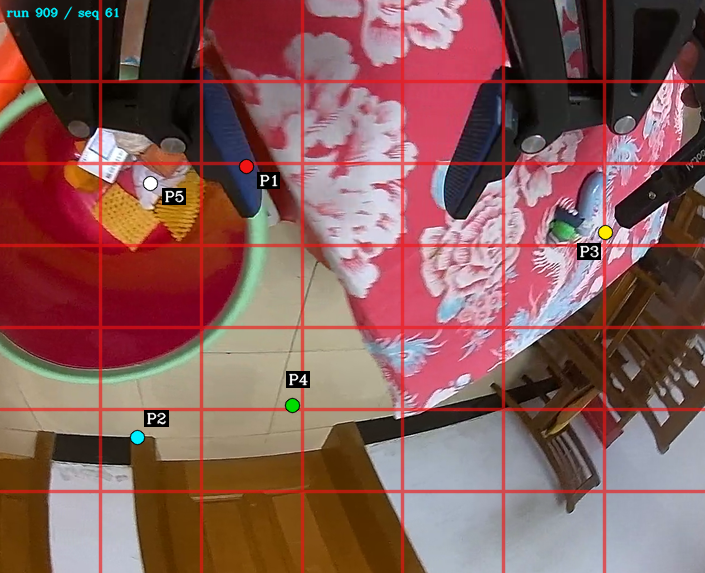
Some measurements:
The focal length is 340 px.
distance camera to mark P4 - 1.25 m
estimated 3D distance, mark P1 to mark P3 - 0.44 m
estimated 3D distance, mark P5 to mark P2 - 1.14 m
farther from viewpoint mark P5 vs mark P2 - Mark P2
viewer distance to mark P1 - 0.10 m
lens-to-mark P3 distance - 0.35 m
